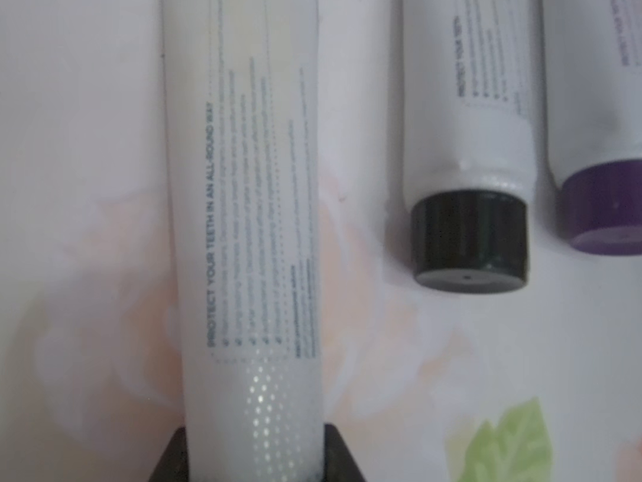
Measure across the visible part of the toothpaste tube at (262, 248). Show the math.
Actual span ≈ 3.8 cm
Edge pixels: (174, 250), (317, 248)
Span in the image = sqrt((317 - 174)^2 + (250 - 248)^2) = 143 px
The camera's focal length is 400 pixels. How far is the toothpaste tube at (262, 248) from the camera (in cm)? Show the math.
Depth = focal length * actual span / span in the image = 400 * 3.8 / 143 = 10.6 cm
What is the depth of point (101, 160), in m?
0.102
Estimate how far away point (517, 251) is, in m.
0.097
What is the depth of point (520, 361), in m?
0.116
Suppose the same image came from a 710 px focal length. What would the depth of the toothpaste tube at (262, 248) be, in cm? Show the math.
Depth = focal length * actual span / span in the image = 710 * 3.8 / 143 = 18.9 cm
